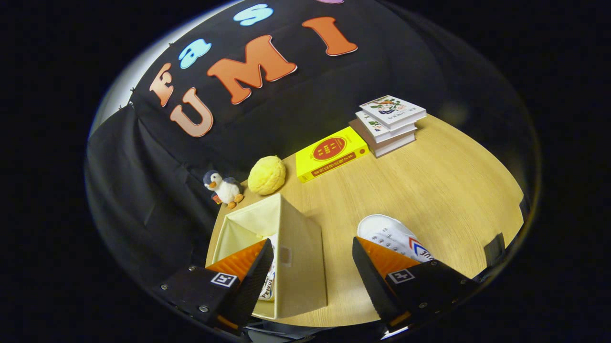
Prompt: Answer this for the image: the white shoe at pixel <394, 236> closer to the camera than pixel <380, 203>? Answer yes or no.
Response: yes

